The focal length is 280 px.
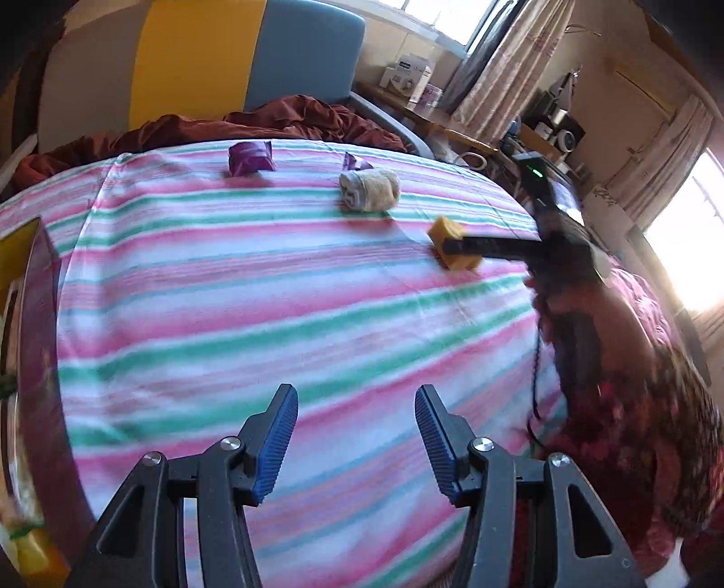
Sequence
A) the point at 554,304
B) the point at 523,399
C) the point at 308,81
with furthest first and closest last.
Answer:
the point at 308,81, the point at 523,399, the point at 554,304

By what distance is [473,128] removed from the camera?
49.81 inches

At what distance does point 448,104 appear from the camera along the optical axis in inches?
47.94

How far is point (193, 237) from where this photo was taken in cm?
20.7

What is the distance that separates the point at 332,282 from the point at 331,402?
0.341ft

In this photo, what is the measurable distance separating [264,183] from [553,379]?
0.413 meters

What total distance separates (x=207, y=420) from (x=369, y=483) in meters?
0.102

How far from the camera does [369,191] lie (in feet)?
0.947

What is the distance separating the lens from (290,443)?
0.145 metres

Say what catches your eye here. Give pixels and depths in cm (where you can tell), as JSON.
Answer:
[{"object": "gold tray", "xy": [40, 290]}, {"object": "dark red blanket", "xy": [289, 120], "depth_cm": 44.8}, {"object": "striped tablecloth", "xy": [271, 294], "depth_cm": 20.3}]

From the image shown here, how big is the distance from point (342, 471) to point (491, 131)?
1854 millimetres

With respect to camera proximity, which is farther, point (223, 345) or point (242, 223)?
point (242, 223)

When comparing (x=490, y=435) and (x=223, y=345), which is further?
(x=490, y=435)

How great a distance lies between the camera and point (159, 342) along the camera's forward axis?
148 mm

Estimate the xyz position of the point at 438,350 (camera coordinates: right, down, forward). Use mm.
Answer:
(71, 29, 228)

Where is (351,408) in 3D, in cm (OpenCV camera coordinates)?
(-0.2, 6.0, 17.2)

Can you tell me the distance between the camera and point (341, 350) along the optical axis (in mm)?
196

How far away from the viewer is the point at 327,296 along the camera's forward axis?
0.221 m
